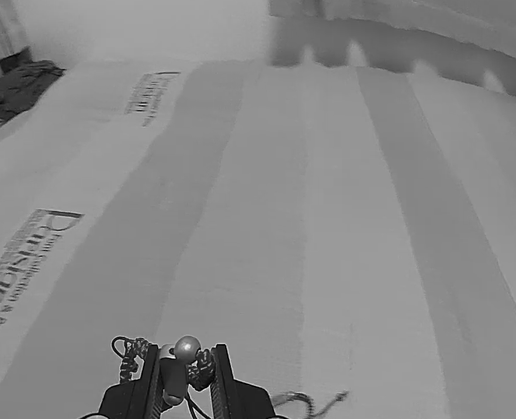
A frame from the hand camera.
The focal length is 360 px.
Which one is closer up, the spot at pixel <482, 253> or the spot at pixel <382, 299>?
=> spot at pixel <382, 299>
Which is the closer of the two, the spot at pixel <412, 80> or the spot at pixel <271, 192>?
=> spot at pixel <271, 192>
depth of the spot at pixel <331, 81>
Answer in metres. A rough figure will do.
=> 0.91
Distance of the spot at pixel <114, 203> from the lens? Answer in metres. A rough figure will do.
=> 0.53
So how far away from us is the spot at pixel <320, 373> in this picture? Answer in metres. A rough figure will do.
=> 0.31
